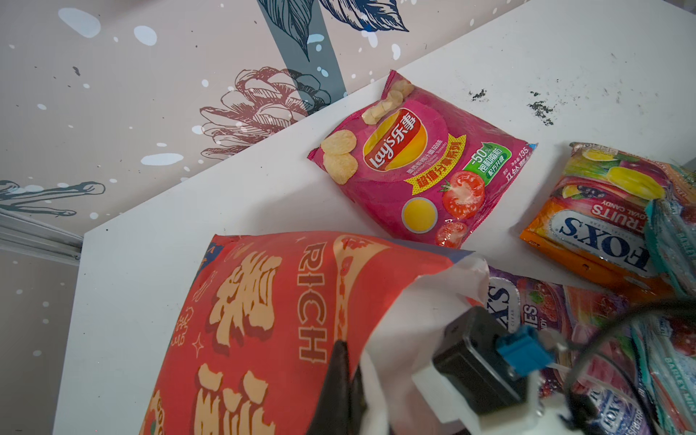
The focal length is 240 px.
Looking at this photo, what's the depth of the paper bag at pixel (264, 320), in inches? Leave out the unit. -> 5.0
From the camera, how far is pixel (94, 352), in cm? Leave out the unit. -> 37.7
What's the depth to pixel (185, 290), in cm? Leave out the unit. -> 38.3
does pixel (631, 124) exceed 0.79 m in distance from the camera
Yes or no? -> no
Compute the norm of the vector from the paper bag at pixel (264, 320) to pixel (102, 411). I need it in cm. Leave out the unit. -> 41.4
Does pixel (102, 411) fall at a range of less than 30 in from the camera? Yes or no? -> yes
